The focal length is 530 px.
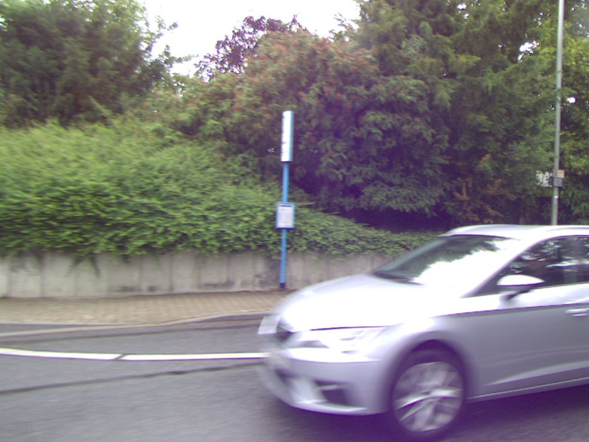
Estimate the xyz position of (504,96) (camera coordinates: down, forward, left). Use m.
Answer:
(-2.62, 11.06, -4.60)

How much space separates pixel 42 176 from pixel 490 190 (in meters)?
8.98

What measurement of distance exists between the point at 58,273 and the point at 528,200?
11.6 meters

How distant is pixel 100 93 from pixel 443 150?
828 cm

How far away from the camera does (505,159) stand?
11.0 metres

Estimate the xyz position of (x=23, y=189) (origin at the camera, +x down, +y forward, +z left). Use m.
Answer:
(-0.48, 8.92, 4.25)

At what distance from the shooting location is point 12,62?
42.8 feet

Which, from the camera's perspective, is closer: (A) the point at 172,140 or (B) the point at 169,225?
(B) the point at 169,225

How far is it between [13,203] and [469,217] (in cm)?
1039

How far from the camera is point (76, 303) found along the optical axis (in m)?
8.58

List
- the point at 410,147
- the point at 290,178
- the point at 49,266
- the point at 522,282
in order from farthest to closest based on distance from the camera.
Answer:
1. the point at 290,178
2. the point at 410,147
3. the point at 49,266
4. the point at 522,282

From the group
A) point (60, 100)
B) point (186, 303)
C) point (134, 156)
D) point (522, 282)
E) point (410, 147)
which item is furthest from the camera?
point (60, 100)

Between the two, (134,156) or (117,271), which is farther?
(134,156)

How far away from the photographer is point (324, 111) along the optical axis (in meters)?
10.5

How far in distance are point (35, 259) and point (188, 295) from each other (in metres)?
2.47

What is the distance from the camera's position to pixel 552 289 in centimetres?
390

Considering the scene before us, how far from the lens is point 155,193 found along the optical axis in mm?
9671

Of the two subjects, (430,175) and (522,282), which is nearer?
(522,282)

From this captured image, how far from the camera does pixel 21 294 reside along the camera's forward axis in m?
9.04

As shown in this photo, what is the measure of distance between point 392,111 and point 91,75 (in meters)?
7.09

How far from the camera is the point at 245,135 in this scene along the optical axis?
11.1m

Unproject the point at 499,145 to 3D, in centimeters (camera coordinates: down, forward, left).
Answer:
(-167, 1162, -470)

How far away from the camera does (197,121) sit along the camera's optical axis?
11.9 m
